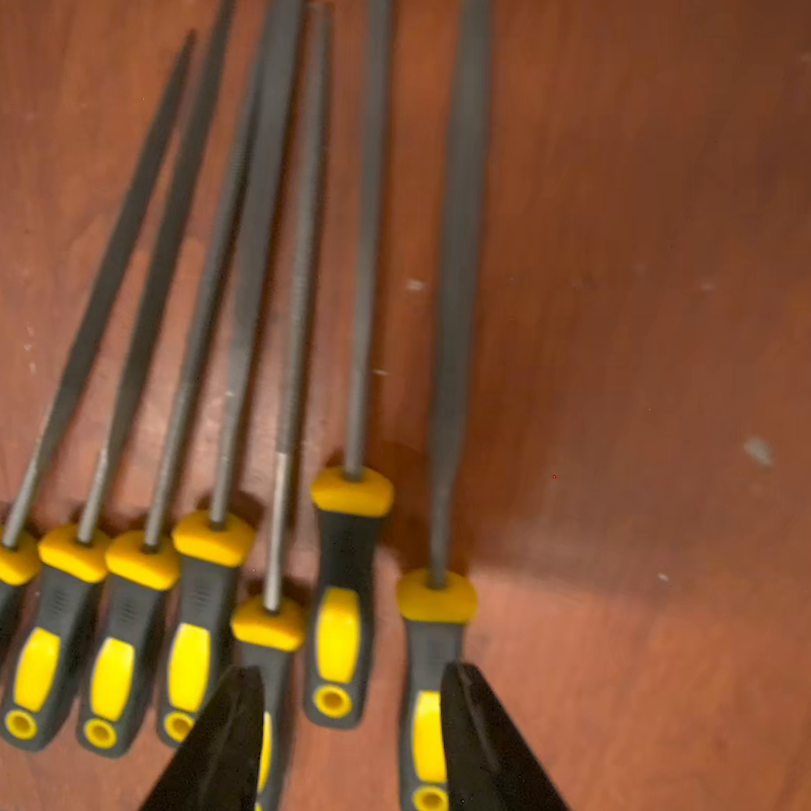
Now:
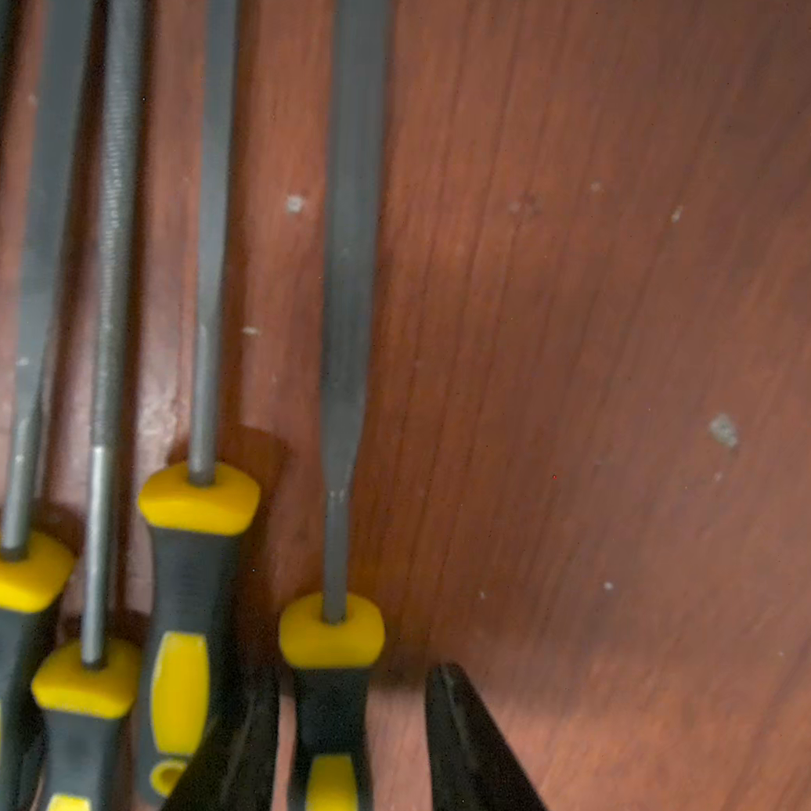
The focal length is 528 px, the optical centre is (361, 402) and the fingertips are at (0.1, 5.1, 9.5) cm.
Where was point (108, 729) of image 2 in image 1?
[284, 658]
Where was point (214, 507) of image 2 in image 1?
[363, 496]
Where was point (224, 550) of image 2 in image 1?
[370, 527]
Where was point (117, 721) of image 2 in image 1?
[291, 652]
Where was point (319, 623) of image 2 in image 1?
[426, 588]
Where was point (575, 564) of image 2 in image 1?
[635, 555]
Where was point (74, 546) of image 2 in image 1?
[255, 523]
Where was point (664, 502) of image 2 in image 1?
[708, 508]
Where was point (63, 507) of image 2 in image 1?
[251, 494]
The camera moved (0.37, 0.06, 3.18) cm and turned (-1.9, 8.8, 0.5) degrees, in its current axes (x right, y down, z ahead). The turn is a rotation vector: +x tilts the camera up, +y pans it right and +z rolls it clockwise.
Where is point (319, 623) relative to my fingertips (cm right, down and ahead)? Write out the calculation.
Same point in image 1: (426, 588)
Lens distortion: small
Corrected for the turn = (426, 588) rotated by (1.9, -8.8, -0.5) degrees = (346, 567)
Disparity in y = 567 − 623 = -56 px
Pixels from centre = 567 − 402 = 165 px
Depth = (focal length × move down − pixels from centre × move ahead) / disparity = (528 × 0.06 − 165 × 3.18) / (-56) = (31.68 − 524.7) / (-56) = -493.02 / (-56) = 8.8 cm
Right of the camera ≈ -0.7 cm
Down from the camera ≈ 3.4 cm
From the fingertips = (right, down, depth) − fingertips = (-0.7, 3.4, 8.8) − (0.1, 5.1, 9.5) = (-0.8, -1.7, -0.7) cm
Would the fingertips close on that exact spot? maybe
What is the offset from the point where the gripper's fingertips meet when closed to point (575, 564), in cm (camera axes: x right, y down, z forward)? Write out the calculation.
Same point in image 1: (635, 555)
Lens distortion: small
Corrected for the turn = (635, 555) rotated by (1.9, -8.8, -0.5) degrees = (538, 525)
Disparity in y = 525 − 564 = -39 px
Pixels from centre = 525 − 402 = 123 px
Depth = (focal length × move down − pixels from centre × move ahead) / disparity = (528 × 0.06 − 123 × 3.18) / (-39) = (31.68 − 391.14) / (-39) = -359.46 / (-39) = 9.2 cm
Right of the camera ≈ 3.8 cm
Down from the camera ≈ 2.6 cm
From the fingertips = (right, down, depth) − fingertips = (3.8, 2.6, 9.2) − (0.1, 5.1, 9.5) = (3.7, -2.5, -0.3) cm
Would the fingertips close on that exact spot? no
